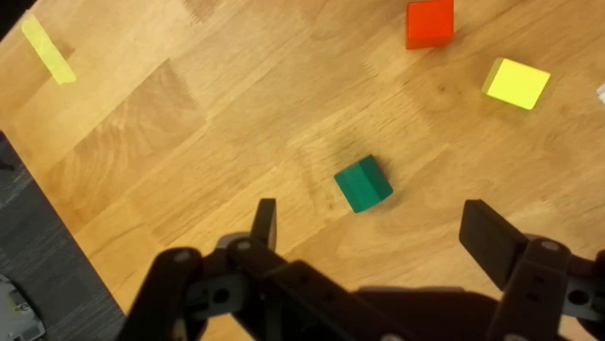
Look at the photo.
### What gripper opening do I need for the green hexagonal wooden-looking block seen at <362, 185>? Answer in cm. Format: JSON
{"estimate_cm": 3.8}

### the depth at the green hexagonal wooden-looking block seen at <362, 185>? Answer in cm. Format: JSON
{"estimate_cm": 28.3}

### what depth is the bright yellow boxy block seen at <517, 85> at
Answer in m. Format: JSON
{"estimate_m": 0.256}

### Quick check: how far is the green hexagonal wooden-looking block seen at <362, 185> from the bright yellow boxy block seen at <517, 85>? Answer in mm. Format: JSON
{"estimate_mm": 136}

